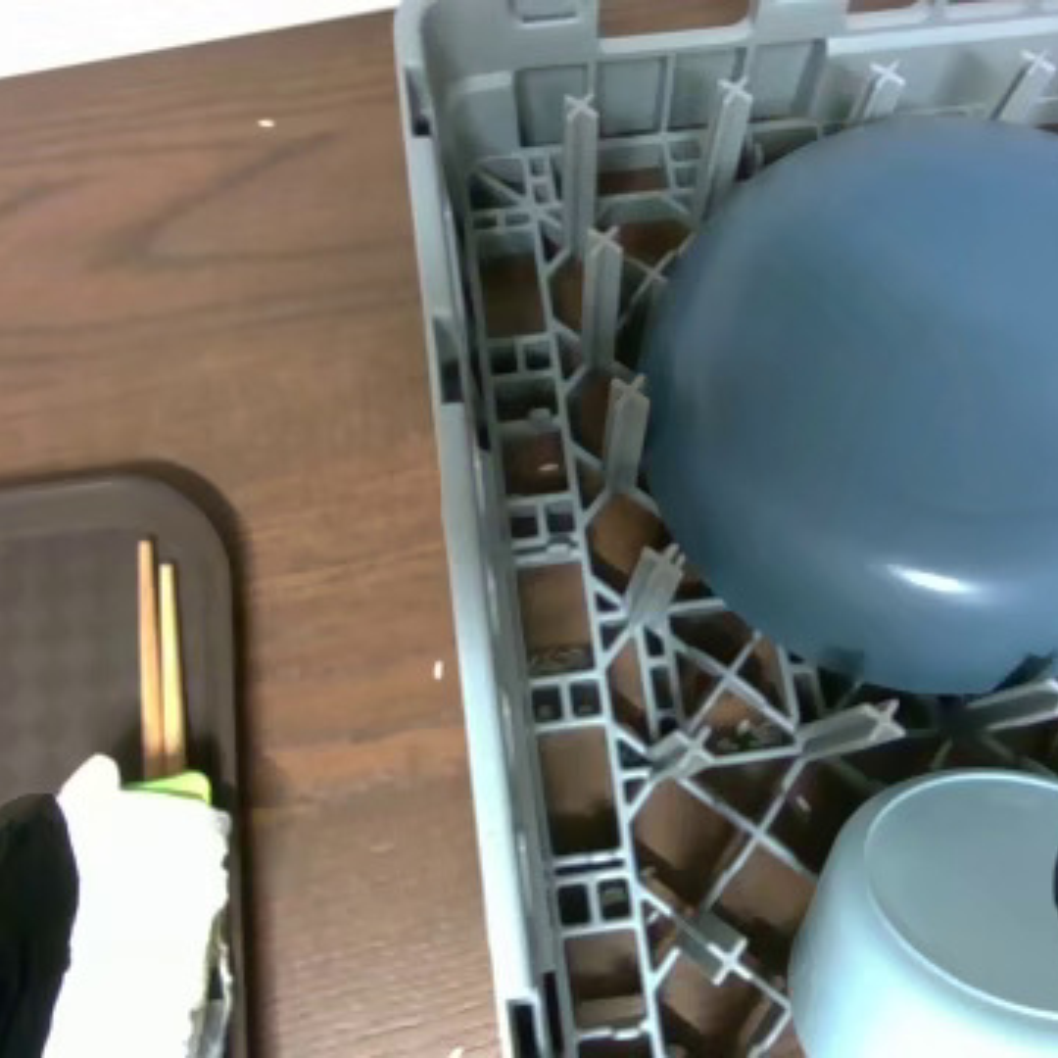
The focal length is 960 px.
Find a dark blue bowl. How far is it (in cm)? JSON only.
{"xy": [950, 354], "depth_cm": 28.1}
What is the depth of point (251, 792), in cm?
34.1
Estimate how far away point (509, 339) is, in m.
0.378
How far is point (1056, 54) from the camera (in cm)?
38.2
